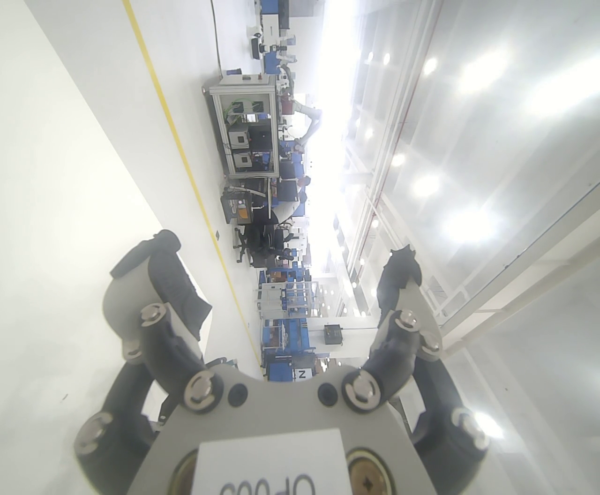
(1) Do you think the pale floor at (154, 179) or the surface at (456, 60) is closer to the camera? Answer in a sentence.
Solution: Comparing the pale floor at (154, 179) with the surface at (456, 60), the nearer to the camera is the pale floor at (154, 179).
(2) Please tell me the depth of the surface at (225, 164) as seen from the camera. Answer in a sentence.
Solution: The camera sees the surface at (225, 164) at a depth of 338 cm.
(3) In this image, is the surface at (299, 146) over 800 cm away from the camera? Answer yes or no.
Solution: No.
